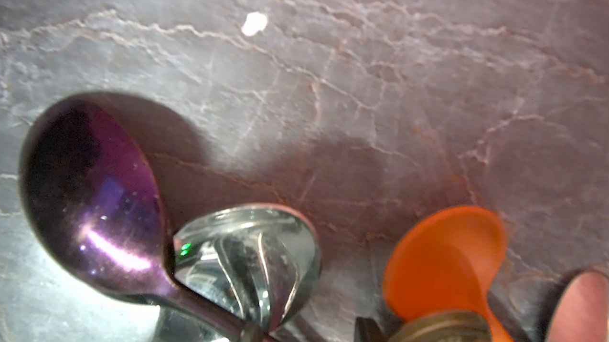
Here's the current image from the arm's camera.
> If this photo were turned upside down, which would then appear higher in it: the purple spoon seen at <92, 200> or the silver spoon seen at <252, 259>?
A: the silver spoon
B: the purple spoon
A
> Should someone who says the orange spoon seen at <446, 259> appears left of the gripper in the wrist camera view be corrected?
A: yes
B: no
A
> In a swap of the orange spoon seen at <446, 259> and the silver spoon seen at <252, 259>, is the orange spoon seen at <446, 259>'s trip across the image toward the left or right?
A: left
B: right
A
> With y measured upward from the image's bottom edge, is the y of the orange spoon seen at <446, 259> greater than the y of the purple spoon seen at <92, 200>?
A: no
B: yes
A
> Suppose the silver spoon seen at <252, 259> and the purple spoon seen at <92, 200> swapped spots. In the image, which side of the purple spoon seen at <92, 200> would the silver spoon seen at <252, 259> then be on: left or right?
A: left
B: right
A
